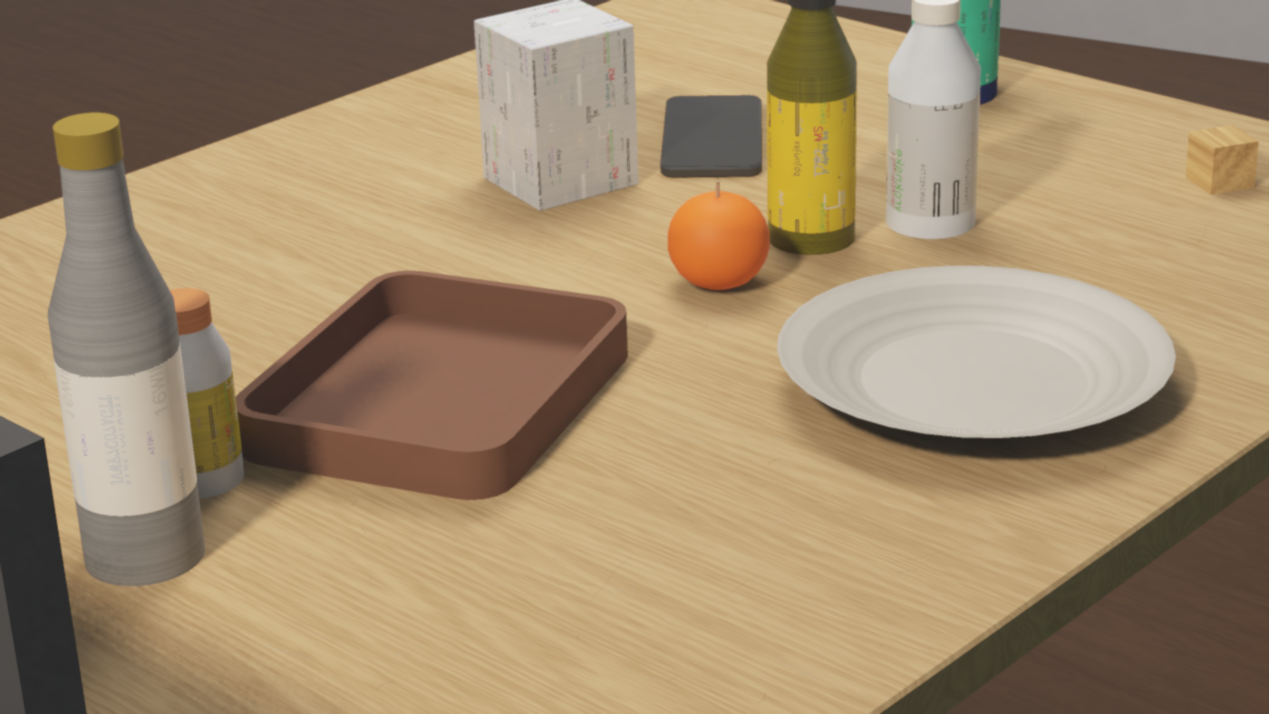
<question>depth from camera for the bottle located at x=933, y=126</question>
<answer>About 5.0 ft</answer>
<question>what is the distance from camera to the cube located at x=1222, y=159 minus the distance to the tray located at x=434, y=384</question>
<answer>About 0.7 ft</answer>
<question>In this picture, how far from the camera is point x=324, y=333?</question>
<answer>About 4.6 ft</answer>
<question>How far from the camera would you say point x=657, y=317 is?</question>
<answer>About 4.8 ft</answer>
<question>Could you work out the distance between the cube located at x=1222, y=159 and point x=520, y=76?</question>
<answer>About 1.5 ft</answer>
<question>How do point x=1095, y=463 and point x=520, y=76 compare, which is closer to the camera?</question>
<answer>Point x=1095, y=463</answer>
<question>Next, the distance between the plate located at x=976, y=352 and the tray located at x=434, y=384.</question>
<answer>About 1.0 ft</answer>
